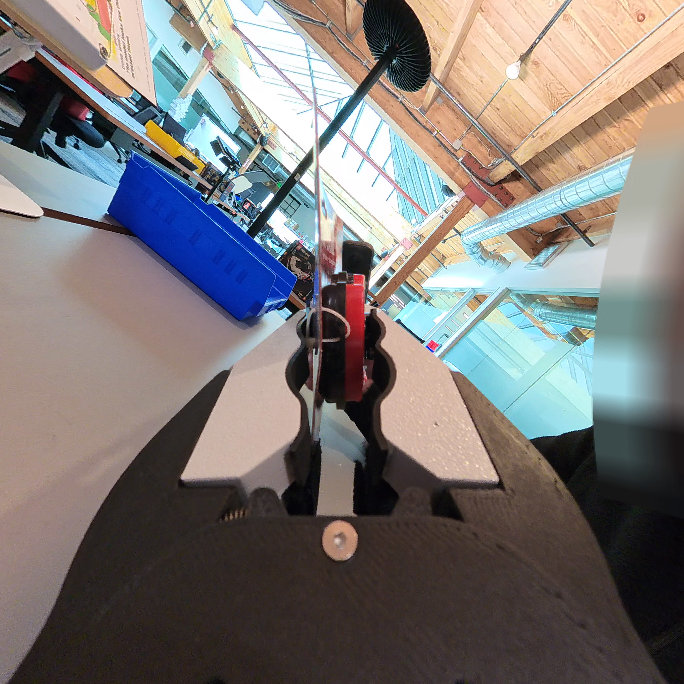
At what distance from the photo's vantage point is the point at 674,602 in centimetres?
20.6

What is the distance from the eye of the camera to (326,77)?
15.085ft

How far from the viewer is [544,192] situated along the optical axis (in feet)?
8.622

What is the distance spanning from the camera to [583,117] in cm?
229.9

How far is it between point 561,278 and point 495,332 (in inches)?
38.67

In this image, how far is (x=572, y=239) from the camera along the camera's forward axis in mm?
3554

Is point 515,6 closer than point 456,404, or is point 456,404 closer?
point 456,404

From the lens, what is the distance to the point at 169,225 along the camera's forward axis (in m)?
0.451

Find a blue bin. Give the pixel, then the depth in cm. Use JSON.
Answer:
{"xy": [200, 237], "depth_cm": 45.2}

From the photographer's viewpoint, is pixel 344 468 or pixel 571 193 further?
pixel 571 193

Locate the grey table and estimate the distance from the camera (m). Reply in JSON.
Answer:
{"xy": [92, 351], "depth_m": 0.221}

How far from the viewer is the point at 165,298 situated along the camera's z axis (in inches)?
14.69

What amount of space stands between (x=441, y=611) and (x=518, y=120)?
429.7 centimetres

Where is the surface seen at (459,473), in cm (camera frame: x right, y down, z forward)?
(2.6, 2.9, 6.4)

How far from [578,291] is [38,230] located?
3.738 m

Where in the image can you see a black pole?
(323, 143)

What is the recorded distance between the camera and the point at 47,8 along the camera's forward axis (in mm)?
229

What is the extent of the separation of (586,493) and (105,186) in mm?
878

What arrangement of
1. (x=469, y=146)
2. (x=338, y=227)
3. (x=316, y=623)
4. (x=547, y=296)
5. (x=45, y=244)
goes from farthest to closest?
(x=547, y=296) > (x=469, y=146) > (x=45, y=244) > (x=338, y=227) > (x=316, y=623)

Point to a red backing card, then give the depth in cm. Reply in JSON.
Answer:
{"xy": [316, 222], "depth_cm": 10.6}

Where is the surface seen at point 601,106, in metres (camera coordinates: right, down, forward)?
(1.939, -1.755, 2.141)
